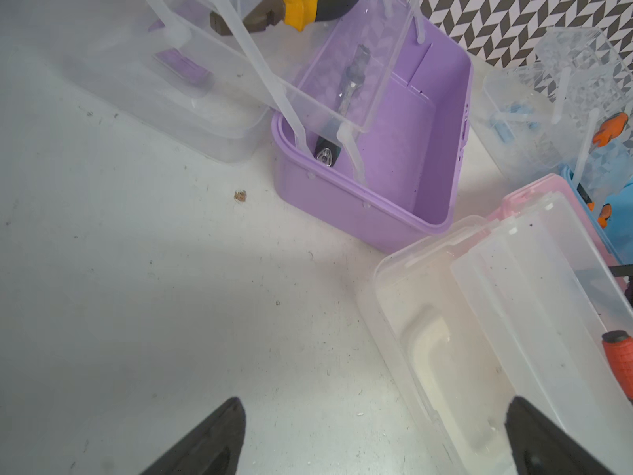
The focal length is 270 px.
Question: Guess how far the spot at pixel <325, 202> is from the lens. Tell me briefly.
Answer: About 0.227 m from the camera.

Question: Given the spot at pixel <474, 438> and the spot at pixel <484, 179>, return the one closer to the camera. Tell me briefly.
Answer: The spot at pixel <474, 438> is closer.

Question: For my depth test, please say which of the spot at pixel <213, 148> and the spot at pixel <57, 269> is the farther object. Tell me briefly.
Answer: It's the spot at pixel <213, 148>.

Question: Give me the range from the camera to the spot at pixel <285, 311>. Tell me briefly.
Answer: Its depth is about 0.225 m.

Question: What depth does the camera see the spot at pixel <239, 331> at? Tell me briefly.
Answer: It's about 0.210 m away.

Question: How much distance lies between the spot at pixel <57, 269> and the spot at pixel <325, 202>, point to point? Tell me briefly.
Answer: Estimated: 0.181 m.

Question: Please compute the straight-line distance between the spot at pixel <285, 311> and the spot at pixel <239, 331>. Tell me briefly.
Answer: The distance is about 0.037 m.

